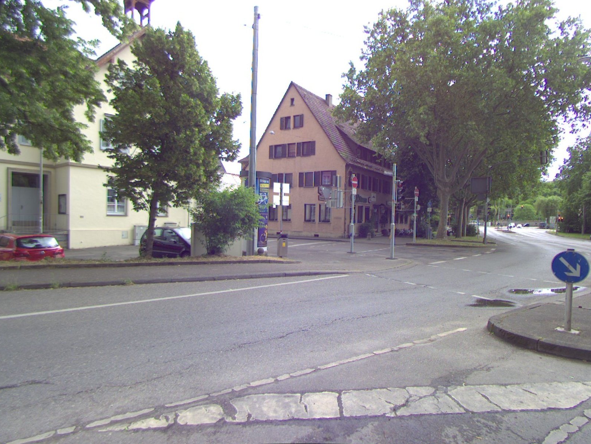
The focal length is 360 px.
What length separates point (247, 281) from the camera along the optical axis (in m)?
8.80

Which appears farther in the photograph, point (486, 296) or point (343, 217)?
point (343, 217)

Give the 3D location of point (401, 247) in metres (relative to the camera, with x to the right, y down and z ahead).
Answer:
(6.45, 1.50, 21.89)

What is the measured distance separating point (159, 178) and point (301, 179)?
77.0ft

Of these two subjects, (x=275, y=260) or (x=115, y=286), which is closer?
(x=115, y=286)

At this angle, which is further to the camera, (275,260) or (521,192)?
(521,192)

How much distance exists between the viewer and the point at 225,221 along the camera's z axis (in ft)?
40.1

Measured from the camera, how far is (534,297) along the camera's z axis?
7788 mm

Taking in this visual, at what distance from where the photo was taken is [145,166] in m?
10.6

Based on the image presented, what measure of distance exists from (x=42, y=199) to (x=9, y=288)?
18.1 metres

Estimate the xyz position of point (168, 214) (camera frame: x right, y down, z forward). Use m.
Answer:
(-8.68, -0.53, 25.15)

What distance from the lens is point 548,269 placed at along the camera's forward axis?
192 inches

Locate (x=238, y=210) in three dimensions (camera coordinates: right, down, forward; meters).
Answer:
(-1.81, -0.34, 11.58)

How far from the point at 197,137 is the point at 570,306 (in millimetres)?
10545

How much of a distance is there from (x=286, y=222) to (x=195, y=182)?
24.2 metres

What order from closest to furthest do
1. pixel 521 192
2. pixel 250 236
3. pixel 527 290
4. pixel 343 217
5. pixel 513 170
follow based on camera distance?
pixel 527 290
pixel 250 236
pixel 343 217
pixel 513 170
pixel 521 192

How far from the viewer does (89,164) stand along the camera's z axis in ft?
69.9

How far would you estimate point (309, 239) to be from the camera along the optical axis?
27.9 m

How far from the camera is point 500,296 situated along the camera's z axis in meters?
7.75

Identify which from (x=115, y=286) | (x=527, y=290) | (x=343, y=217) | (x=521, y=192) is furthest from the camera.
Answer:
(x=521, y=192)

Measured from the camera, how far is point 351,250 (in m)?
18.8

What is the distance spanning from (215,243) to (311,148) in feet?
78.6

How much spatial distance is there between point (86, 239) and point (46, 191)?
3.80 metres
